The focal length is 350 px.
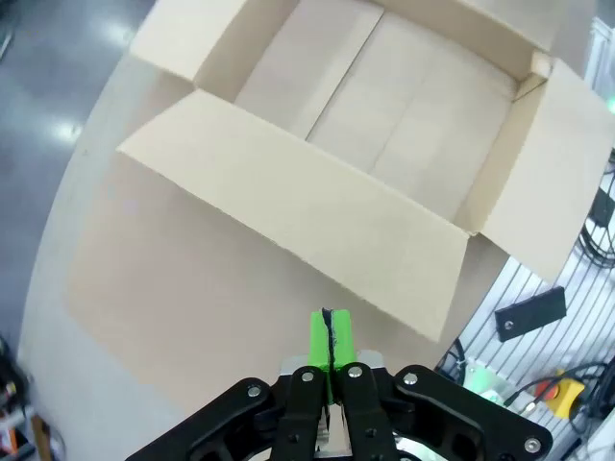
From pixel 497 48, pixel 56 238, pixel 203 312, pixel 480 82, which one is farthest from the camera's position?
pixel 56 238

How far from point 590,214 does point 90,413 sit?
2.39m

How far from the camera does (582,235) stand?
49.1cm

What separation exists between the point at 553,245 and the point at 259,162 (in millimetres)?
322

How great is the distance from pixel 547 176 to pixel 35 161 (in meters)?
2.29

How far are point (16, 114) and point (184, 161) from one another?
2.36 metres

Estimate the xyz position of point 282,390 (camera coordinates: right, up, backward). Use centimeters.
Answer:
(-0.8, -5.0, -10.4)

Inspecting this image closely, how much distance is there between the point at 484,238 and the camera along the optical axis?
0.42 m

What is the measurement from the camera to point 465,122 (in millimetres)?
412

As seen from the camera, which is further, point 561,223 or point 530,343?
point 530,343

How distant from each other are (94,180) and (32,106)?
0.86 meters

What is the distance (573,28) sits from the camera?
372 millimetres

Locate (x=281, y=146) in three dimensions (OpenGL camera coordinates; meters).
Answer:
(-0.025, 0.089, -0.341)

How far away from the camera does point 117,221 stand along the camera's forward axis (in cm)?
50.3

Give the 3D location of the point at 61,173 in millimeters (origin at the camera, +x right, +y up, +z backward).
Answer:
(-1331, 337, -1547)

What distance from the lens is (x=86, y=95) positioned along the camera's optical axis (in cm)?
149.9

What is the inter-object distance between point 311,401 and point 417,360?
39.7 centimetres

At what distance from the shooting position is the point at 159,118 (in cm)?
32.4

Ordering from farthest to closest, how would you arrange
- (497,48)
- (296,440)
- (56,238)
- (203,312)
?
(56,238) > (203,312) > (497,48) > (296,440)

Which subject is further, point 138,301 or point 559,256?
point 138,301

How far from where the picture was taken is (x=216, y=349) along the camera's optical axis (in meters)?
0.49

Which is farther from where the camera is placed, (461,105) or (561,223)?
(461,105)

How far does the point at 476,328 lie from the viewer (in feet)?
1.84
